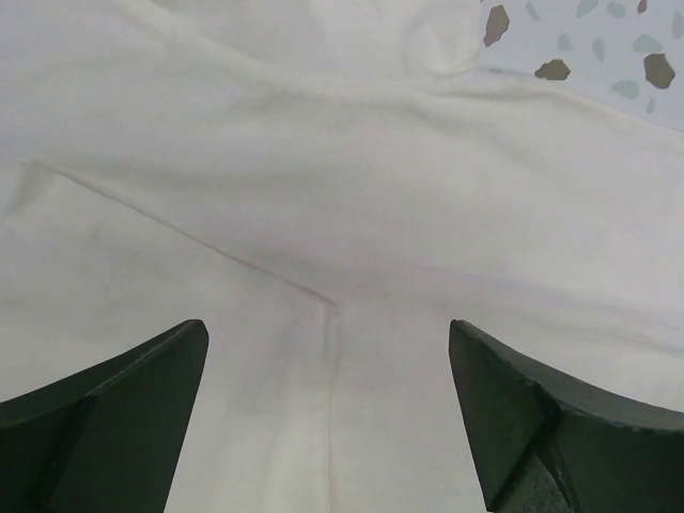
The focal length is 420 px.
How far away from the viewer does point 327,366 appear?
237mm

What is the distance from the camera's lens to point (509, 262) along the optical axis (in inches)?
9.34

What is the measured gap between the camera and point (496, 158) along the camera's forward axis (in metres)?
0.23

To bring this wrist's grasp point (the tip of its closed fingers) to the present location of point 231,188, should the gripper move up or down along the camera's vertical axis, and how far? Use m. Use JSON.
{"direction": "up", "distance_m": 0.061}

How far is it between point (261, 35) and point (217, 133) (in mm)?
53

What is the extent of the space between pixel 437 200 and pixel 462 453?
6.12 inches

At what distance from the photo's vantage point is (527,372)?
0.09 metres

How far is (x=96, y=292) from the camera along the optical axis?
21.7 cm

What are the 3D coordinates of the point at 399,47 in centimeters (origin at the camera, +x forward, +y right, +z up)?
(21.2, 2.6, 10.9)

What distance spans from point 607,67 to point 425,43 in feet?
0.34

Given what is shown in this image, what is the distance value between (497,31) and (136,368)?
22.7cm

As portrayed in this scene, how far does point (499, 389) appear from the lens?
99 millimetres

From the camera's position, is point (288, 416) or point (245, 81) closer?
point (245, 81)

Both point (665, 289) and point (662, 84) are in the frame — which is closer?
point (662, 84)

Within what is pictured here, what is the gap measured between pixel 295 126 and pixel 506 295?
0.15 meters

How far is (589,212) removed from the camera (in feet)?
0.78

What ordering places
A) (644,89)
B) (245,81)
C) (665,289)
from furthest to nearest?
(665,289) → (644,89) → (245,81)

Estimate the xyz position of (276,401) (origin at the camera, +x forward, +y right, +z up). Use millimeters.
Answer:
(237, -41, -81)

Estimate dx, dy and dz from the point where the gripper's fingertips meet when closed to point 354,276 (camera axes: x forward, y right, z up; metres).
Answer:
(0.081, 0.011, 0.015)

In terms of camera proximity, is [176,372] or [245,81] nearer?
[176,372]

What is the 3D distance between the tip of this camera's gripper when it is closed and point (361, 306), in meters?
0.09

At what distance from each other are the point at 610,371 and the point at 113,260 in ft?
0.97

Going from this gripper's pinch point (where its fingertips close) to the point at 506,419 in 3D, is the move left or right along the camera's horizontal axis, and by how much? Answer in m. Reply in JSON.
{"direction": "right", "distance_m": 0.045}

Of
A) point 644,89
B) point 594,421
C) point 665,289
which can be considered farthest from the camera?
point 665,289

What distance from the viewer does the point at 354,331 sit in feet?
0.77

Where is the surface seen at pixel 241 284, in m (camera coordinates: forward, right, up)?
(0.224, -0.058, -0.013)

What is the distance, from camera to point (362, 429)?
0.24 m
